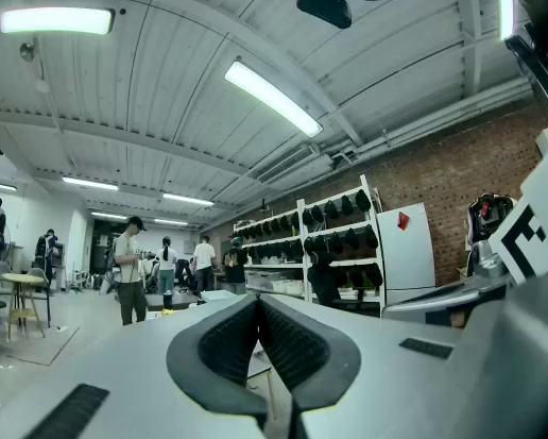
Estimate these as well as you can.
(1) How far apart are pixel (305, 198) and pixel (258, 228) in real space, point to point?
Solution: 1.27 m
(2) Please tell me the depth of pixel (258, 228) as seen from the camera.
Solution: 3.47 m
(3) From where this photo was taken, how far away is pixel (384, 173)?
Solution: 2.49 m
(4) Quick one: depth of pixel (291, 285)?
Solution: 2.59 m
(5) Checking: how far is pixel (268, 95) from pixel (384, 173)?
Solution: 2.32 m
